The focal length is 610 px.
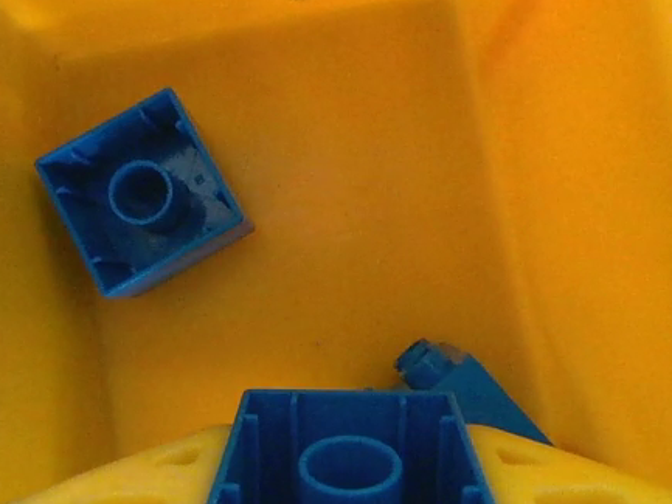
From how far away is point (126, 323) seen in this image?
0.463 ft

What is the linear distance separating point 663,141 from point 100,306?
0.119m

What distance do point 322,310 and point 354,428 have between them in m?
0.053

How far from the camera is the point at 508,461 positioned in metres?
0.081

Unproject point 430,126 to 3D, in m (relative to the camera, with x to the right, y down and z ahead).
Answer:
(0.022, -0.030, 0.143)

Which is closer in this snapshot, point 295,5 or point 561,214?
point 561,214

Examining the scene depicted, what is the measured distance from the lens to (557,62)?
10.7cm

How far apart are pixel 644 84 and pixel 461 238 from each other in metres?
0.064

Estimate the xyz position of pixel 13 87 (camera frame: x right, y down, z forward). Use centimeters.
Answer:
(-7.0, -3.6, 13.0)

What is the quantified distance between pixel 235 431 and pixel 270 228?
0.216 feet

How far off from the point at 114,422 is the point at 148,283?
34 millimetres

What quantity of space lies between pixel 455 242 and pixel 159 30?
87mm

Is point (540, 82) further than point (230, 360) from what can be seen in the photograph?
No

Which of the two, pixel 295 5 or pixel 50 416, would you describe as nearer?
pixel 50 416

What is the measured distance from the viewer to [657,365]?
0.091 metres

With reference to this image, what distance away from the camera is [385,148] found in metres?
0.143

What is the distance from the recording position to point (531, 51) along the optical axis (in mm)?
117

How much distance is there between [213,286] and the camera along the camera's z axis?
0.465ft

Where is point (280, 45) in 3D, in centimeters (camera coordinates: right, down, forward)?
(-1.3, -5.0, 14.5)

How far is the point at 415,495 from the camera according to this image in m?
0.090

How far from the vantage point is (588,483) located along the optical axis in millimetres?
73
